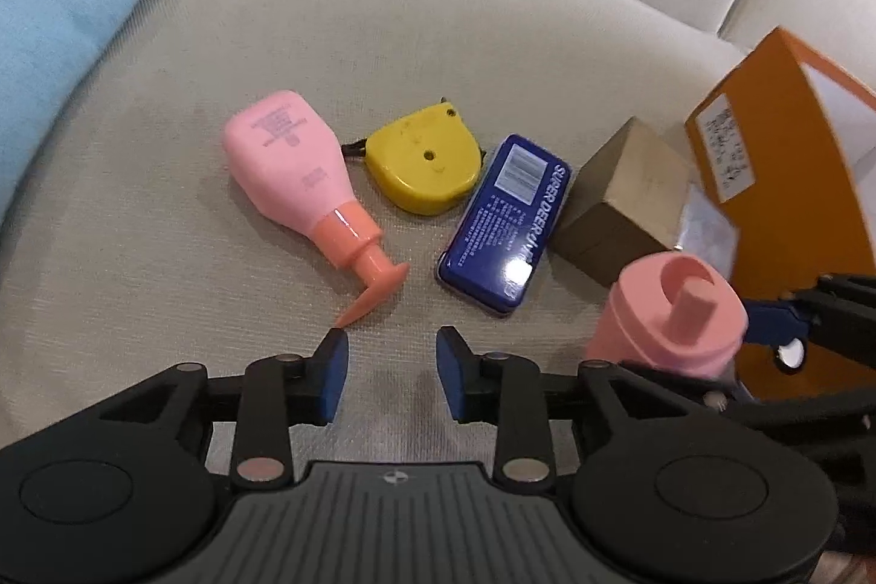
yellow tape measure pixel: (423, 166)
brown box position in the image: (628, 202)
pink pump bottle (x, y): (302, 191)
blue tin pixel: (504, 221)
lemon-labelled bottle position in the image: Not found
